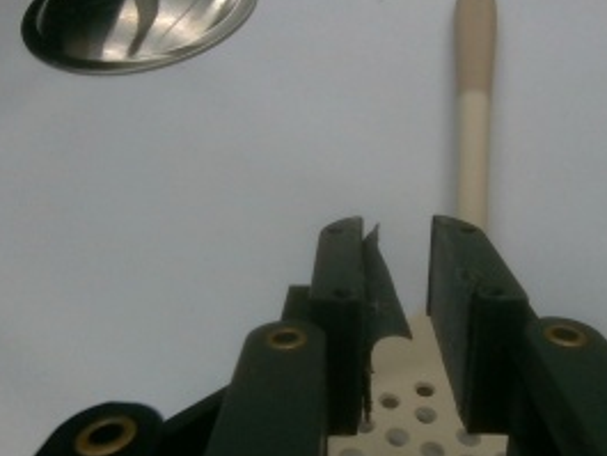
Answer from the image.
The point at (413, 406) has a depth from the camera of 14.8 centimetres.
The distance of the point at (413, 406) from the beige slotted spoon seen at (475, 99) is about 15.4 centimetres.
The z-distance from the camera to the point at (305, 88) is 26.8 centimetres.
